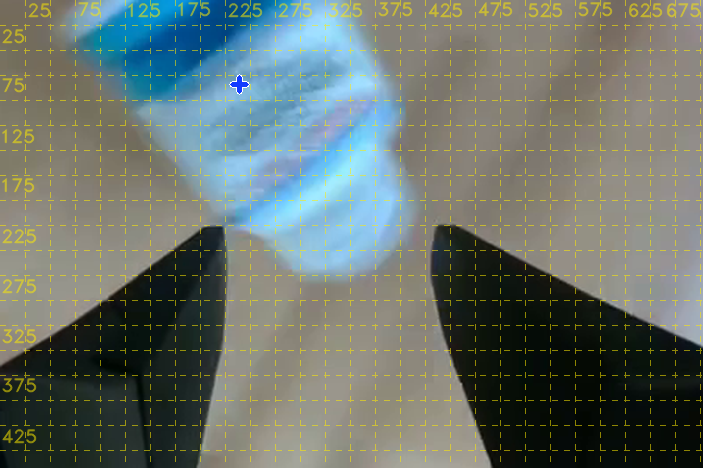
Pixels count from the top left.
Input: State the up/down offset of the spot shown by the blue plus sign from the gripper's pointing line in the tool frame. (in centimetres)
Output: 2.9 centimetres up
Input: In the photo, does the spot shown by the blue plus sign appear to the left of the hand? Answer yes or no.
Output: yes
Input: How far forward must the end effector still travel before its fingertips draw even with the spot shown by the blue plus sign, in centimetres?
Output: 2.1 centimetres
